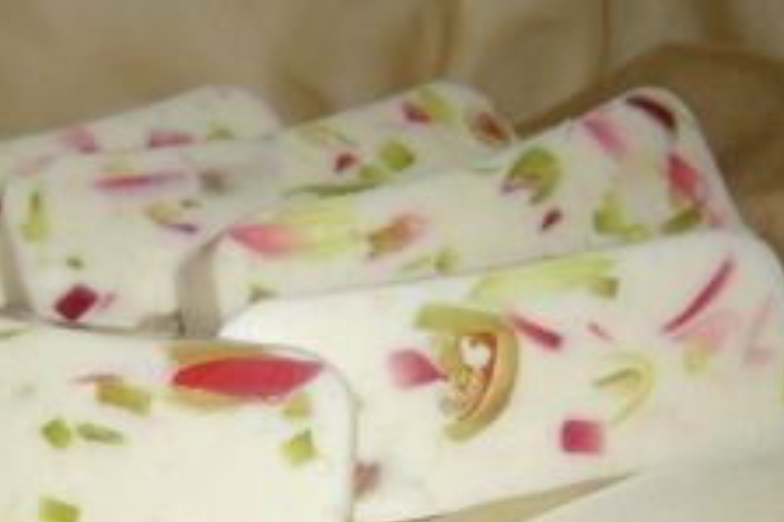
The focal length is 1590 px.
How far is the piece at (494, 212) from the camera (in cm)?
26.2
